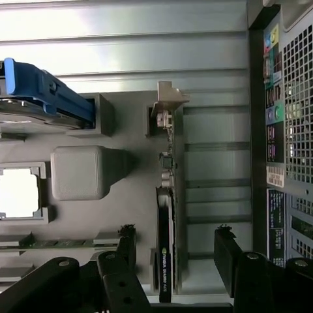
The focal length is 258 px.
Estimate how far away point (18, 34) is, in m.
0.279
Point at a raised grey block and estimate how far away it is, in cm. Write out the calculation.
Pixel: (83, 171)
Opposite edges: (93, 145), (93, 199)
Size in the image = 199 − 145 = 54 px
True size ≈ 2.8 cm
Depth = focal length × true size / size in the image = 258 × 2.8 / 54 = 13.4 cm
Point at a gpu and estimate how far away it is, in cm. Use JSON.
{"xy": [167, 215], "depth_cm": 19.9}
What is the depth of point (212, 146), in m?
0.277
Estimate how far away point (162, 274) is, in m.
0.204
